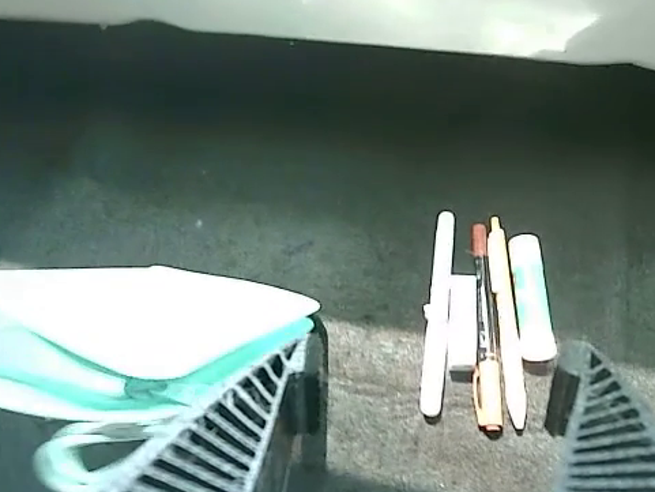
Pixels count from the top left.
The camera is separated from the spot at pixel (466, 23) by 47.4 cm.
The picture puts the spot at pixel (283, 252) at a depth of 43.3 cm.
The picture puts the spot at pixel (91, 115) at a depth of 51.8 cm.
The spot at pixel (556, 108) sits 46.1 cm from the camera.
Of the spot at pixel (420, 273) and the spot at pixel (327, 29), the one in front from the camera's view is the spot at pixel (420, 273).
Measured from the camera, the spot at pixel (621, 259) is 39.6 cm away.
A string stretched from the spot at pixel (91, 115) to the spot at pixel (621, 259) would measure 42.0 cm.
